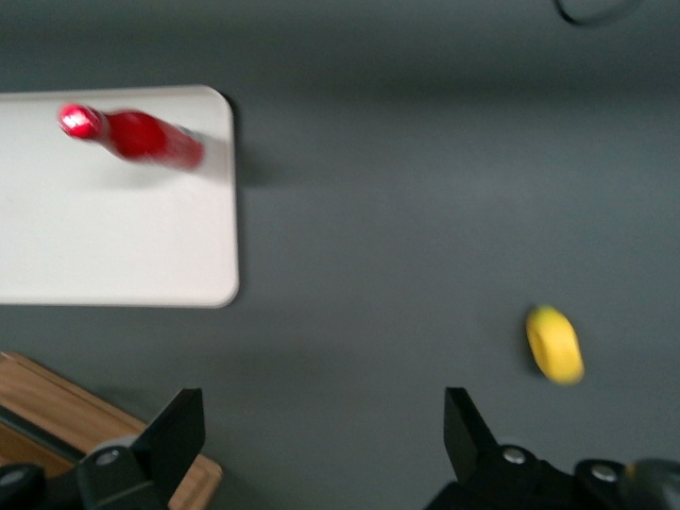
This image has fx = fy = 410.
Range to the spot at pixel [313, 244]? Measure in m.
0.503 m
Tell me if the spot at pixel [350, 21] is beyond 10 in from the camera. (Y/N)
Y
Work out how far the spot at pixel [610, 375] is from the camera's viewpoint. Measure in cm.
49.5 cm
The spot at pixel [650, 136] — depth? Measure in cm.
46.6 cm
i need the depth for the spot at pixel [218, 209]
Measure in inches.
19.9 in
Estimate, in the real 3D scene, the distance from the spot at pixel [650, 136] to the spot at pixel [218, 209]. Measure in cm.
51.6 cm
